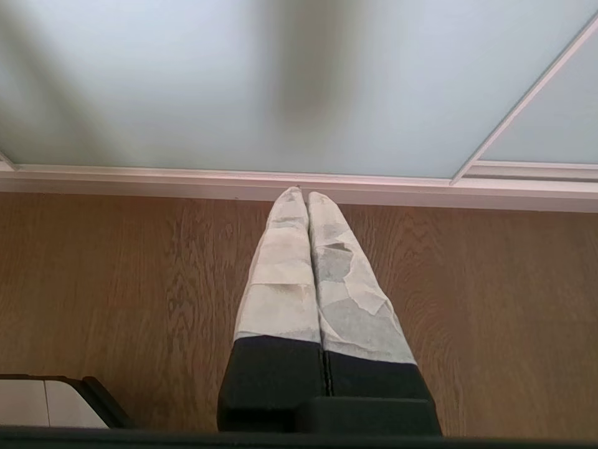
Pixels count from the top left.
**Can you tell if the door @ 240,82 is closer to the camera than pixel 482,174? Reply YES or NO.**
YES

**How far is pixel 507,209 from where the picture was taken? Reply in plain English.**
The depth is 0.886 metres.

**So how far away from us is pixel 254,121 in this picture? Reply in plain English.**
I'd estimate 0.606 metres.

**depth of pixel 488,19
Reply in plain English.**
0.453 metres, roughly.

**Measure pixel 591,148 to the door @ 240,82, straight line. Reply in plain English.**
Around 0.616 metres, point to point.

